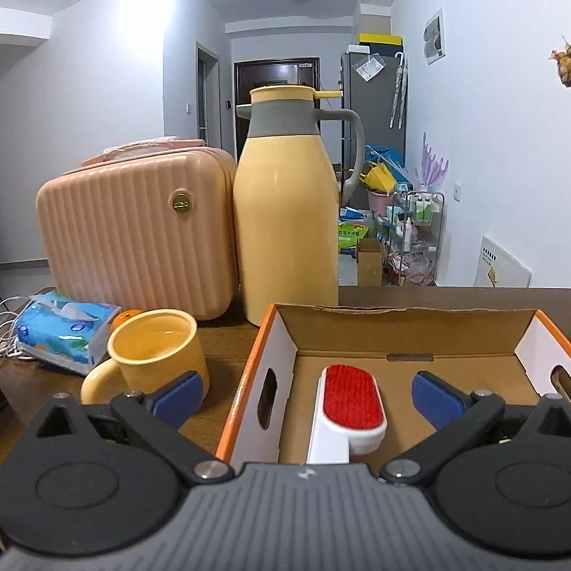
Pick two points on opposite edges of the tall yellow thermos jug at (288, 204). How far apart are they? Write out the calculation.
Real span ≈ 13.6 cm
Edge pixels: (233, 202), (340, 207)
Span in the image = √((340 − 233)² + (207 − 202)²) = 107 px
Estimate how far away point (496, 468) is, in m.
0.054
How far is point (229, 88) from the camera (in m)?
3.686
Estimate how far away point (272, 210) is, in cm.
37.1
